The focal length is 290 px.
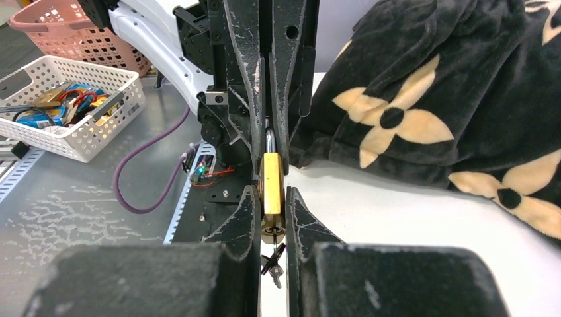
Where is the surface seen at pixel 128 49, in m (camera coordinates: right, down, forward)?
(-0.362, -0.264, 0.682)

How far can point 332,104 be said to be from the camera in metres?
0.44

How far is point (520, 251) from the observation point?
1.204ft

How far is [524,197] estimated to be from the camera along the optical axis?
1.217 feet

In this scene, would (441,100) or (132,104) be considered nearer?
(441,100)

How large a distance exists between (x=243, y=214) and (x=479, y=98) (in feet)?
1.20

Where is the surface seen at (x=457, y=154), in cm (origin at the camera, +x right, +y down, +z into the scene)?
(24.5, -0.7, 39.1)

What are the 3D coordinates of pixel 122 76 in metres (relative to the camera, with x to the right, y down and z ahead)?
(-0.343, -0.183, 0.623)

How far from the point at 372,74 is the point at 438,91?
9.0 cm

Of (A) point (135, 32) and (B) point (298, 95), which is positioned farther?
(A) point (135, 32)

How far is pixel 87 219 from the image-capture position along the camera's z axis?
467 mm

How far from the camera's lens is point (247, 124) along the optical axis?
0.631ft

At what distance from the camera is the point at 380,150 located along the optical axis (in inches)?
16.65

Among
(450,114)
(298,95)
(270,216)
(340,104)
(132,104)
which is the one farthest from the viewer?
(132,104)

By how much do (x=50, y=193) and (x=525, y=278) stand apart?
737mm

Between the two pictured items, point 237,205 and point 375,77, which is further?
point 237,205

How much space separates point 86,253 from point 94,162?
621 millimetres

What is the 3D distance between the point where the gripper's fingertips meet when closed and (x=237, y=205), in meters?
0.32

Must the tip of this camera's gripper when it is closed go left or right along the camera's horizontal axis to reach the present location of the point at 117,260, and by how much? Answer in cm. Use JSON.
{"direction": "left", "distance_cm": 1.7}

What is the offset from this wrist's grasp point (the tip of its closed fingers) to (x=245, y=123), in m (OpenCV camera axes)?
(-0.021, -0.041, 0.044)

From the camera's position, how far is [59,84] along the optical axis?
0.71 m

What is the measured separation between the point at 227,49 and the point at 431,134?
306 mm

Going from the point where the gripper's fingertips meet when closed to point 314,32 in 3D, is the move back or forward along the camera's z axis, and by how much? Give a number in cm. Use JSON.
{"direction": "forward", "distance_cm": 5.0}

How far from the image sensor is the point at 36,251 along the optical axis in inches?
17.09

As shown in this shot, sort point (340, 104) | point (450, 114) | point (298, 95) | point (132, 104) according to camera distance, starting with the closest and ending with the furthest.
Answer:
point (298, 95) < point (450, 114) < point (340, 104) < point (132, 104)

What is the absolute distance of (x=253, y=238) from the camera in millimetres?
81

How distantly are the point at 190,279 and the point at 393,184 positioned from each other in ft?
1.53
